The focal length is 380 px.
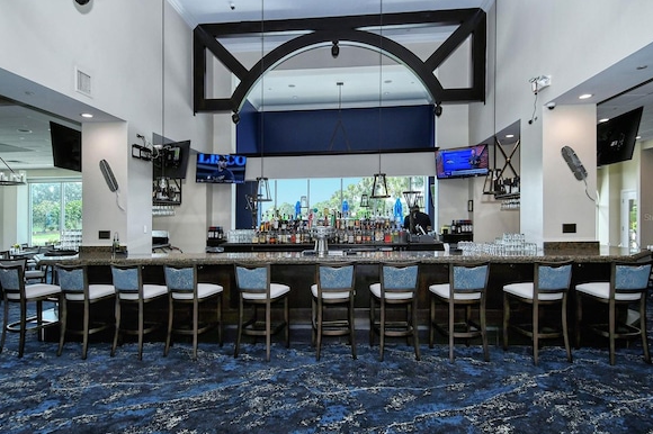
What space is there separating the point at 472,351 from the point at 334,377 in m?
1.67

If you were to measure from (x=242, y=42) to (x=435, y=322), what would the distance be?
6.88m

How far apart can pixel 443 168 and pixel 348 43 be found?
304 centimetres

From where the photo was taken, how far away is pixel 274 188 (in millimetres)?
11920

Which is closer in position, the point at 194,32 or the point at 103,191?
the point at 103,191

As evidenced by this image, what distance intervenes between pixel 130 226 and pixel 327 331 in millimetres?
3345

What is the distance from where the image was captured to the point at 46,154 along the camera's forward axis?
1068cm

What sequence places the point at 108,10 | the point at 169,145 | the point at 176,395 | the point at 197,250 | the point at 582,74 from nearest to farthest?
the point at 176,395, the point at 582,74, the point at 108,10, the point at 169,145, the point at 197,250

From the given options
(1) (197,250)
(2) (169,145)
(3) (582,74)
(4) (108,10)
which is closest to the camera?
(3) (582,74)

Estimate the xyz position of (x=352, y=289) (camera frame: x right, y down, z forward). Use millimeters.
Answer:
(279, 768, 4060)

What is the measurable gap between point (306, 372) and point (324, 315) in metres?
1.16

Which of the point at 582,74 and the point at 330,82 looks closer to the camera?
the point at 582,74

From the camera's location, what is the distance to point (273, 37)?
781 cm

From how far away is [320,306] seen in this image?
3.98m

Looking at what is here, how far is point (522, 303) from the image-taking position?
180 inches

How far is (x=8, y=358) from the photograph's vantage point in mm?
4198

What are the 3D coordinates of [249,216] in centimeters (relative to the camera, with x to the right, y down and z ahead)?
(-235, -1, 1172)

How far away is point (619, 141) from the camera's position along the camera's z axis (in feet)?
19.2

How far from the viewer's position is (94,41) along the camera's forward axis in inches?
189

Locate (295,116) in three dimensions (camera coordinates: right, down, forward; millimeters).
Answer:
(-899, -2920, 11144)

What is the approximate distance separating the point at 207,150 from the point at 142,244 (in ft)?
10.2

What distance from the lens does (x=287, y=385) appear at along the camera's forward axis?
134 inches

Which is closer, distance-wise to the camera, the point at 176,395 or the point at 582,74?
the point at 176,395
